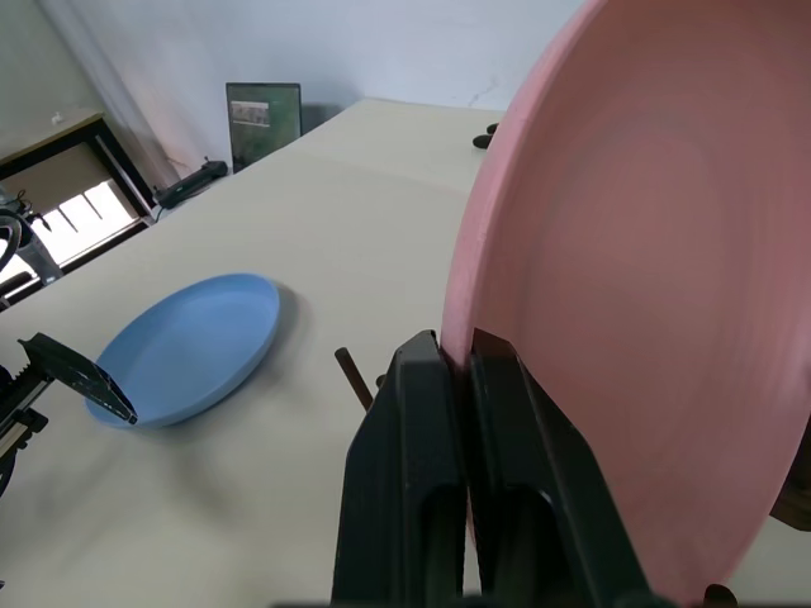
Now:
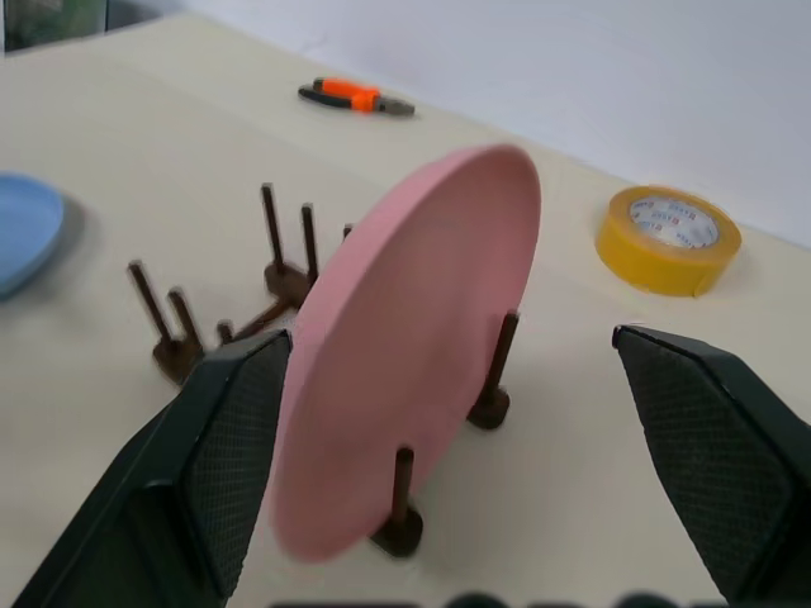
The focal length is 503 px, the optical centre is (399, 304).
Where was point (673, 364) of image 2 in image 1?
on the gripper
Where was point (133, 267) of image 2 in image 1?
[341, 354]
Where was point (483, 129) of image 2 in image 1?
hidden
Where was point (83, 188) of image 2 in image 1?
[294, 274]
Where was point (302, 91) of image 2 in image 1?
[476, 142]
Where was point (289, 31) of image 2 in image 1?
[456, 87]
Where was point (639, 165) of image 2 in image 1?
out of view
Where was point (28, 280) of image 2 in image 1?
[258, 366]
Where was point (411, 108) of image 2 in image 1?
hidden
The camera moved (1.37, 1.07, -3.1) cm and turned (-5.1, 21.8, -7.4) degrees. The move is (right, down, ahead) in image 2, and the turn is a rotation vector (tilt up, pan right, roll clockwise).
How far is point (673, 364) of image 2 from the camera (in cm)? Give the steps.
In image 1: it moves with the camera, so can't triangulate
Depth by eye: about 8.3 cm
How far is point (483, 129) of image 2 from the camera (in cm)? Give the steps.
In image 1: hidden, so can't triangulate
Depth by eye: about 58.9 cm
